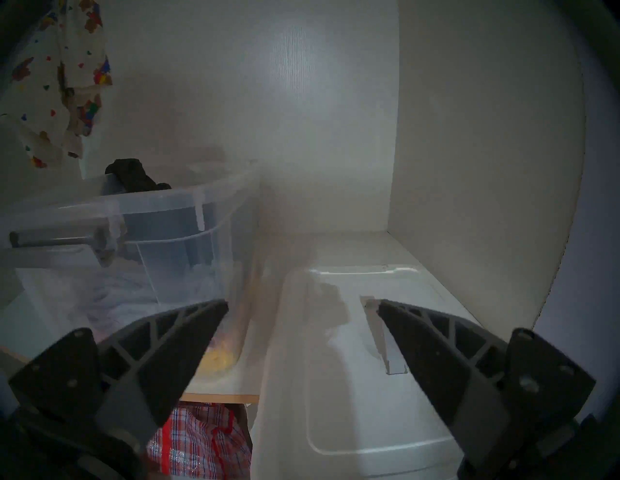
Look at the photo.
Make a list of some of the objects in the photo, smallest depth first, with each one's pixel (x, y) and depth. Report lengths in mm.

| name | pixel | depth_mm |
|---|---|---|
| white plastic lid | [329, 406] | 221 |
| black cloth | [130, 172] | 391 |
| red plaid bag | [207, 441] | 686 |

